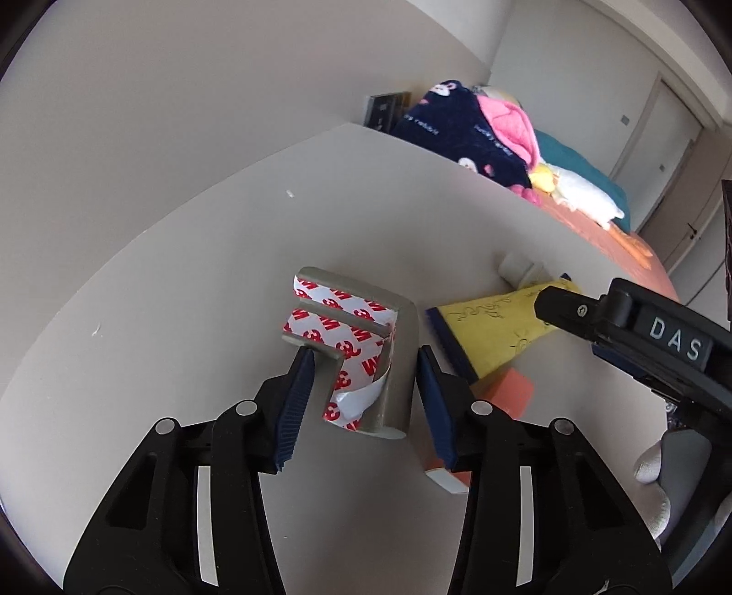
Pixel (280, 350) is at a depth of 12.9 cm.
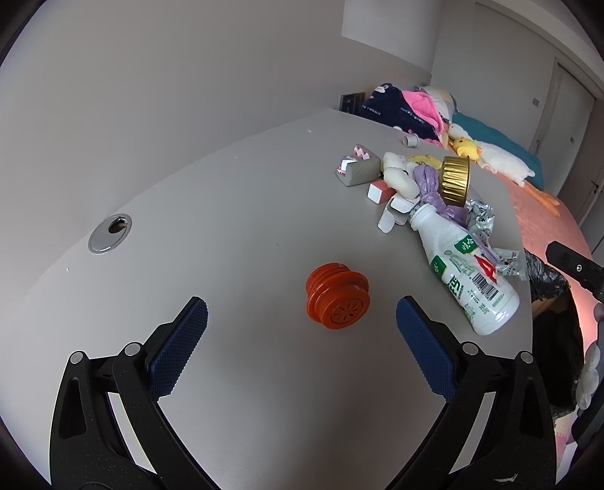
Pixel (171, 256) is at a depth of 18.9 cm.
